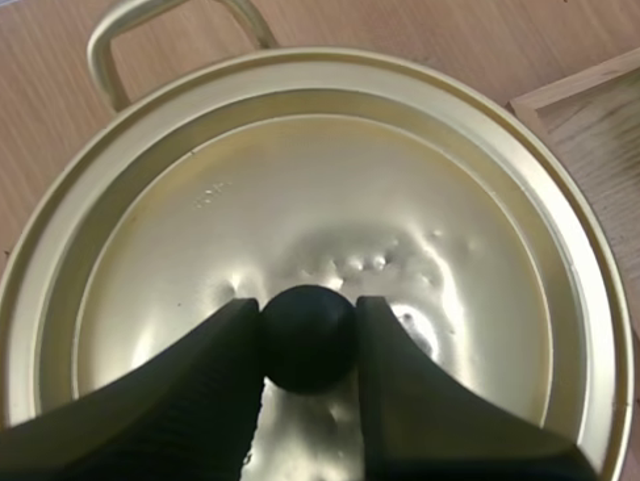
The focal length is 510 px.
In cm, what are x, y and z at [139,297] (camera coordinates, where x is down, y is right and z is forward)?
(1.6, -5.0, 15.0)

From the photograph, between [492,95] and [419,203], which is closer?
[419,203]

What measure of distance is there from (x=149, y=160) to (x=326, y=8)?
0.448 feet

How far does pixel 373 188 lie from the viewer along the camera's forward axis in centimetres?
14.8

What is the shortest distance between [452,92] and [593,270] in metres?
0.066

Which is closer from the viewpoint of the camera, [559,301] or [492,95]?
[559,301]

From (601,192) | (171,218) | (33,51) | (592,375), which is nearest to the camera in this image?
(592,375)

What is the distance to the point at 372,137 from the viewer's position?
153 millimetres

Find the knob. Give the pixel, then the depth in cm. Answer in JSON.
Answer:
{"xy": [308, 342], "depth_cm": 12.2}

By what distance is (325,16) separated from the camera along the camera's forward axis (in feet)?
0.797

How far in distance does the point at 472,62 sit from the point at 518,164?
108 mm

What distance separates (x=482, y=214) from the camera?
146 mm

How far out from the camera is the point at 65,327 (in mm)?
151

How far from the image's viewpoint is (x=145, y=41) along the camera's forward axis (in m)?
0.243

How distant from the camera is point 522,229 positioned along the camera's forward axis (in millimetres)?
144

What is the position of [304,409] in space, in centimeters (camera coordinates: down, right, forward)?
(4.3, -0.4, 13.5)

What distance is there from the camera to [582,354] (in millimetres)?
136

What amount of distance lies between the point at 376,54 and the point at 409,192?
0.042 meters

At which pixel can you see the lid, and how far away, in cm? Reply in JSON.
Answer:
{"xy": [331, 187], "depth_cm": 15.0}
